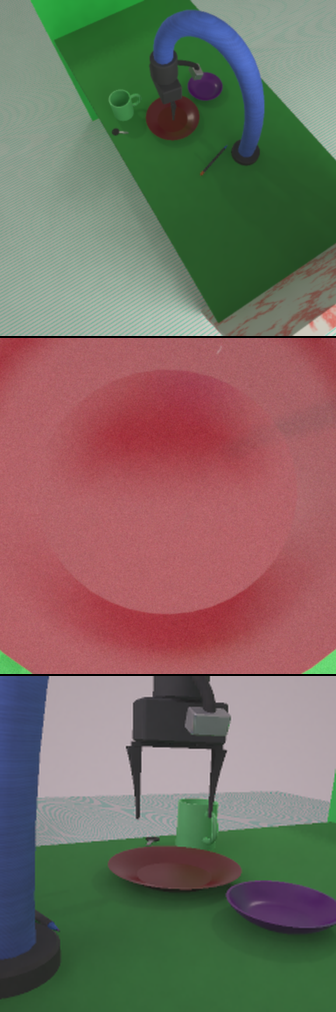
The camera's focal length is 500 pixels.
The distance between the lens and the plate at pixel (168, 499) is 20.4 cm.
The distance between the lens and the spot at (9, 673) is 23.9 cm.
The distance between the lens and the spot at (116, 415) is 19.1 cm.
